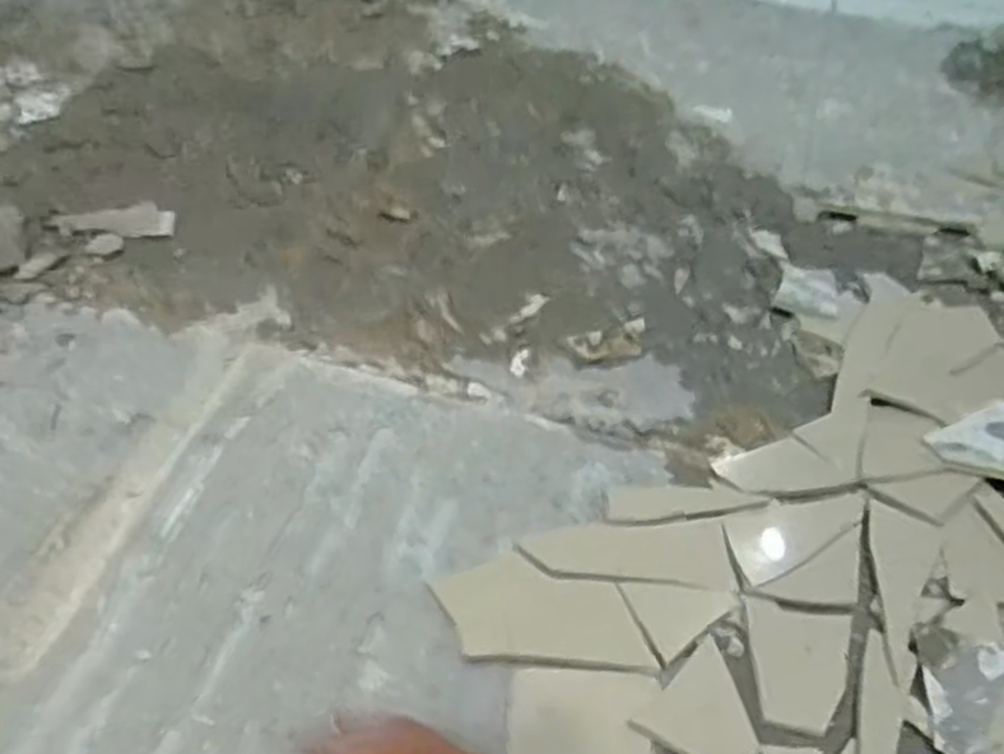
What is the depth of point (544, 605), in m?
0.746
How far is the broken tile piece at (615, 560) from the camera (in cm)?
78.6
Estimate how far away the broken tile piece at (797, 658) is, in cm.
72.8
